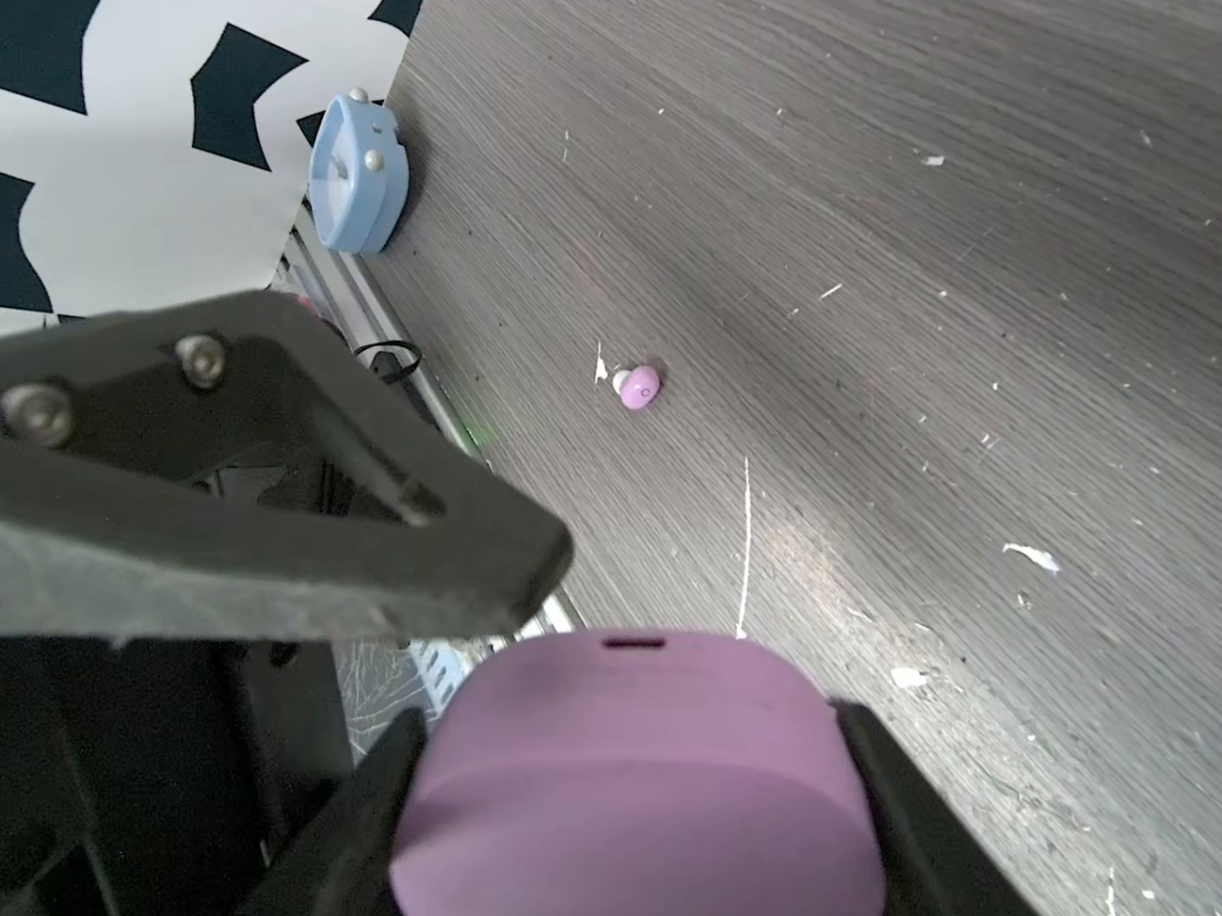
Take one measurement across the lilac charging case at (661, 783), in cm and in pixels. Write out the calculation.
Physical span: about 5.1 cm
Endpoints: (412, 783), (861, 783)
Span in the image = 861 - 412 = 449 px
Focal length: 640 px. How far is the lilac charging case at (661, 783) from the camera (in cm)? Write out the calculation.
Depth = focal length * physical span / span in the image = 640 * 5.1 / 449 = 7.3 cm
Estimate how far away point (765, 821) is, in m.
0.069
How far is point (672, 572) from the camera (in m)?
0.299
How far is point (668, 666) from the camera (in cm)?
7.9
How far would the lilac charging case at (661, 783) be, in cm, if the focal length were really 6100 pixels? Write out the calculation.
Depth = focal length * physical span / span in the image = 6100 * 5.1 / 449 = 69.3 cm
